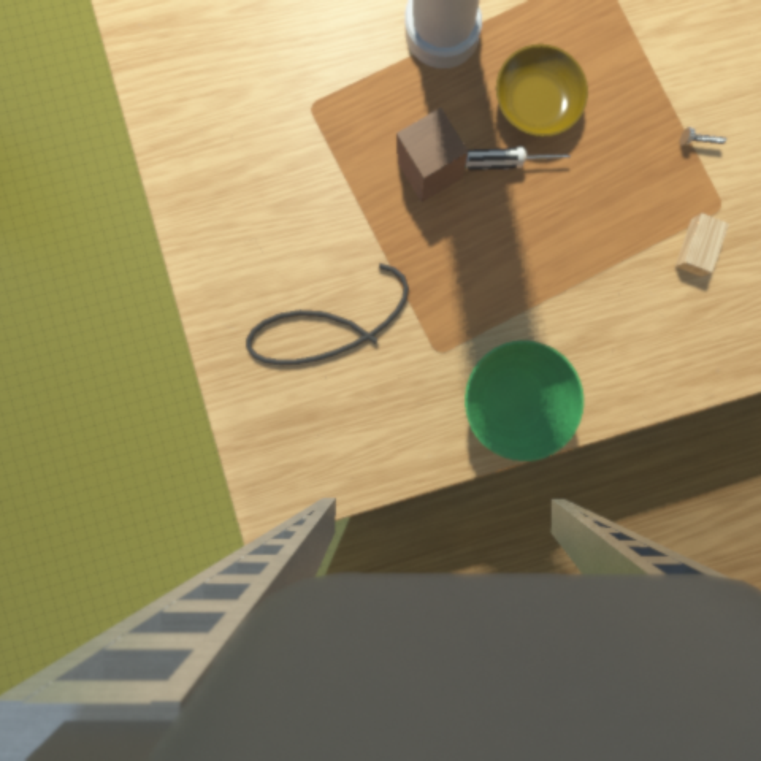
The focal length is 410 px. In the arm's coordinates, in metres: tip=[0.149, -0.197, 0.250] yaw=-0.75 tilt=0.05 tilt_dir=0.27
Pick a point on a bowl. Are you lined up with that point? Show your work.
Bowl: pixel (523, 400)
Where the gripper would land: (416, 426)
Offset right in the image ≈ 0.126 m
Offset up in the image ≈ 0.032 m
Image right, in the arm's axes = (cos(yaw), sin(yaw)) = (cos(-0.75), sin(-0.75)) = (0.732, -0.682)
Image up, in the arm's axes = (-sin(yaw), cos(yaw)) = (0.682, 0.732)
Move = offset right × image right + offset up × image up = 0.126 × (0.732, -0.682) + 0.032 × (0.682, 0.732) = (0.114, -0.063) m
New position = tip + move = (0.149, -0.197) + (0.114, -0.063) = (0.263, -0.260) m
Distance to move = √(0.114² + (-0.063)²) = 0.130 m
Lined up (within 0.02 m)? 0.130 ≥ 0.02, so no
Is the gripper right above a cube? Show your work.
Cube: pixel (430, 154)
Where the gripper would land: (416, 426)
Offset right in the image ≈ 0.011 m
Offset up in the image ≈ 0.289 m
Image right, in the arm's axes = (cos(yaw), sin(yaw)) = (cos(-0.75), sin(-0.75)) = (0.732, -0.682)
Image up, in the arm's axes = (-sin(yaw), cos(yaw)) = (0.682, 0.732)
Move = offset right × image right + offset up × image up = 0.011 × (0.732, -0.682) + 0.289 × (0.682, 0.732) = (0.205, 0.204) m
New position = tip + move = (0.149, -0.197) + (0.205, 0.204) = (0.354, 0.007) m
Distance to move = √(0.205² + 0.204²) = 0.289 m
Lined up (within 0.02 m)? 0.289 ≥ 0.02, so no
